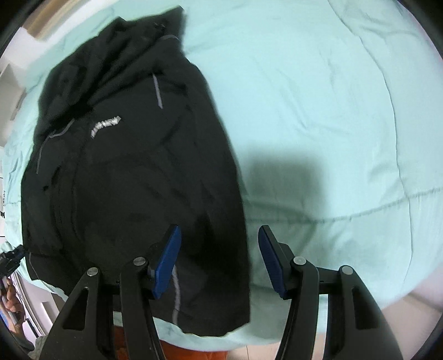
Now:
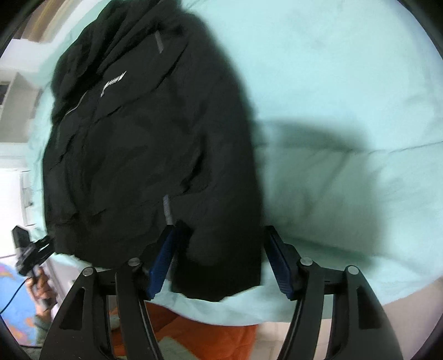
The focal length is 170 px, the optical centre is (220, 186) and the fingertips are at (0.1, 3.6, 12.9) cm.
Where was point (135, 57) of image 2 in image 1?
[132, 102]
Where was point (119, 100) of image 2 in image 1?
[114, 150]
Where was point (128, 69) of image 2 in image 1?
[124, 115]
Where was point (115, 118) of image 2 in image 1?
[110, 170]
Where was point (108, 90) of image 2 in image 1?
[101, 132]
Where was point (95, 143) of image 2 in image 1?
[88, 191]
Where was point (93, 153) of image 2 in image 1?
[86, 200]
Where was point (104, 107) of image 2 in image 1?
[97, 152]
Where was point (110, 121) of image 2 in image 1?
[105, 171]
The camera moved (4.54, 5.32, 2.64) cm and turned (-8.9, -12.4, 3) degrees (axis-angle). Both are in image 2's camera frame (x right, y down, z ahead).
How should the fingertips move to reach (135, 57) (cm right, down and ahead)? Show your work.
In image 1: (132, 102)
Lens distortion: too large to triangulate
Depth ~ 16.1 cm
Right of the camera ~ -11.7 cm
Down from the camera ~ -17.8 cm
Offset = (right, down, depth) - fingertips = (-11.7, -17.8, 16.1) - (0.1, 3.6, 12.9) = (-11.8, -21.4, 3.2) cm
Is that point where the fingertips would close? no
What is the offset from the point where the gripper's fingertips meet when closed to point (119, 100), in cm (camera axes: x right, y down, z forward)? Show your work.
In image 1: (114, 150)
Lens distortion: too large to triangulate
Depth ~ 16.9 cm
Right of the camera ~ -13.0 cm
Down from the camera ~ -11.0 cm
Offset = (right, down, depth) - fingertips = (-13.0, -11.0, 16.9) - (0.1, 3.6, 12.9) = (-13.1, -14.6, 4.0) cm
Is that point where the fingertips would close? no
